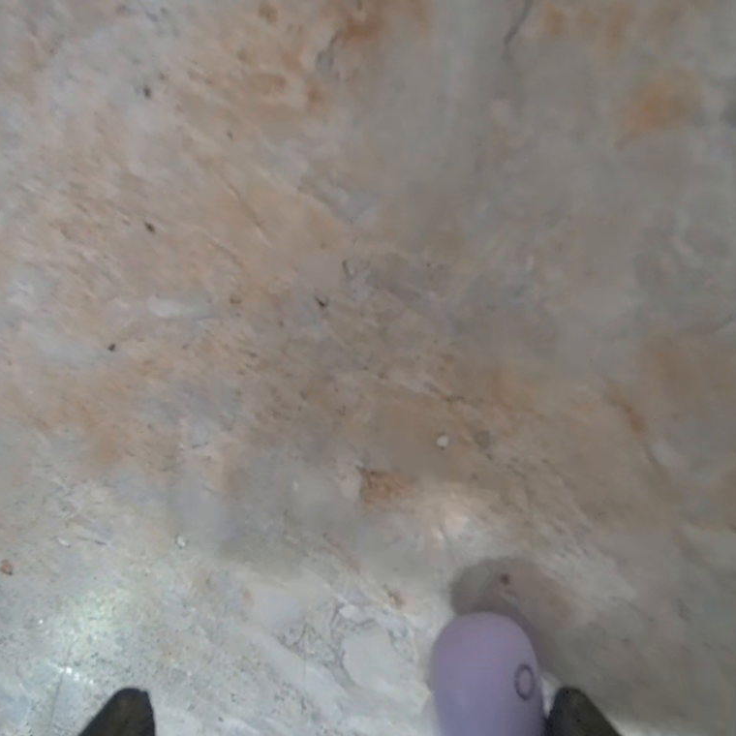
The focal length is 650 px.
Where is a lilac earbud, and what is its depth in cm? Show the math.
Location: (488, 683)
Endpoints: (433, 705), (542, 693)
Size in pixels = √((542 - 433)² + (705 - 693)²) = 110 px
Real size ≈ 1.6 cm
Depth = focal length · real size / size in pixels = 650 · 1.6 / 110 = 9.5 cm
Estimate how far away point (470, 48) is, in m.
0.08
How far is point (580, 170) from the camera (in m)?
0.08
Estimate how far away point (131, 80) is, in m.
0.09
